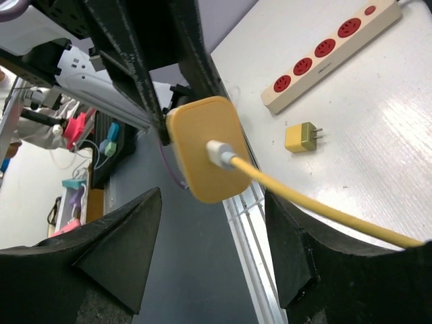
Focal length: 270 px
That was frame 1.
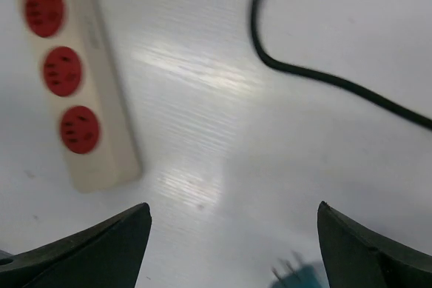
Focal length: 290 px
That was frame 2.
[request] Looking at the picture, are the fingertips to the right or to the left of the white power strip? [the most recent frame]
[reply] Right
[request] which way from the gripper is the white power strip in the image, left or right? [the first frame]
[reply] Right
